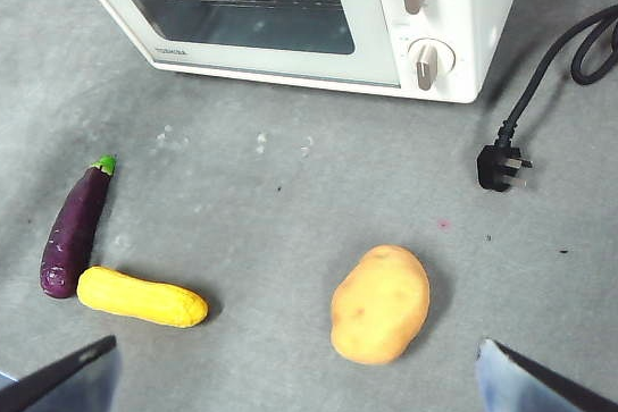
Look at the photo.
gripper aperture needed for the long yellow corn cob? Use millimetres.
34mm.

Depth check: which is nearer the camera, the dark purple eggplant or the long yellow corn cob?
The long yellow corn cob.

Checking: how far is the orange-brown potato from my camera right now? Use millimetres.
353mm.

